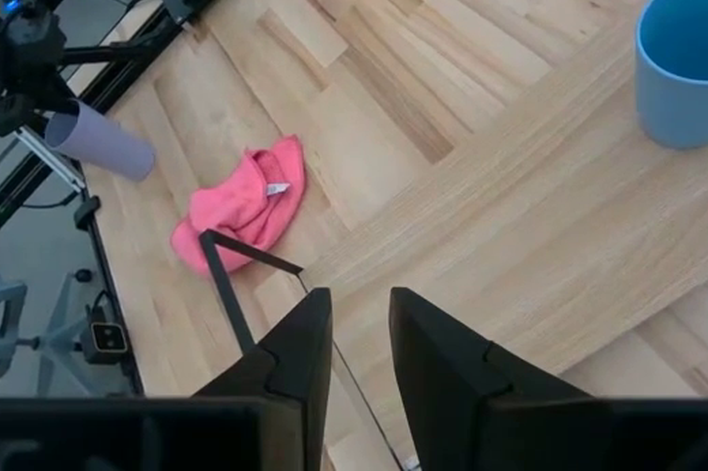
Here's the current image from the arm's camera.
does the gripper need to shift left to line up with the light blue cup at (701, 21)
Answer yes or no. No.
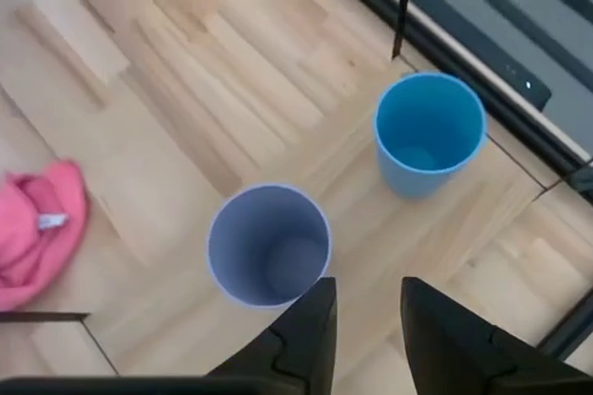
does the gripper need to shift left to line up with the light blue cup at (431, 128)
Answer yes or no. No.
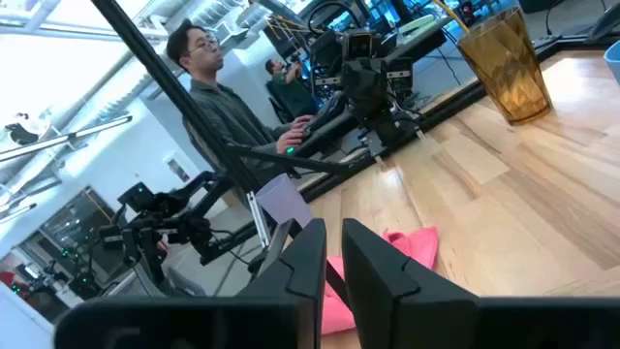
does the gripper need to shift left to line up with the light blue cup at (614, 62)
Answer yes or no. No.
